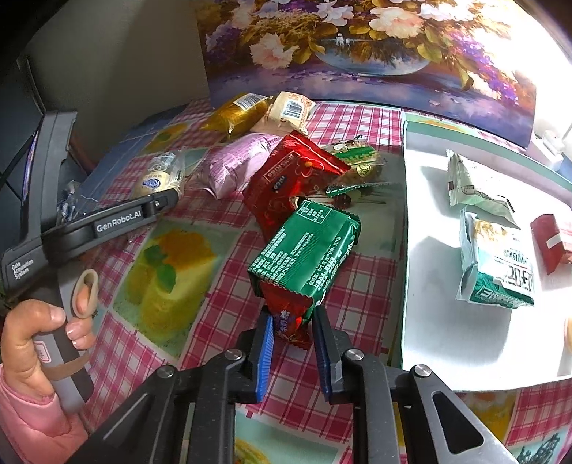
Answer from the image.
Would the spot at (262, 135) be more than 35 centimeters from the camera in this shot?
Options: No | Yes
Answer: No
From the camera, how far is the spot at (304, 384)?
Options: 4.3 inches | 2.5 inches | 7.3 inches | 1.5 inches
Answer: 4.3 inches
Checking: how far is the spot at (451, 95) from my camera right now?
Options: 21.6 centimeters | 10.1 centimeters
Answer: 21.6 centimeters
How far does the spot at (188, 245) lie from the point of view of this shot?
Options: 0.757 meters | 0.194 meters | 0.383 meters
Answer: 0.194 meters
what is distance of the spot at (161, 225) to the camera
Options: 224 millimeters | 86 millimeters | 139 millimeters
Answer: 224 millimeters
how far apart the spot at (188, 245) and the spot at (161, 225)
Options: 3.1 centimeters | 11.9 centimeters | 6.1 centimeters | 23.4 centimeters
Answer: 6.1 centimeters
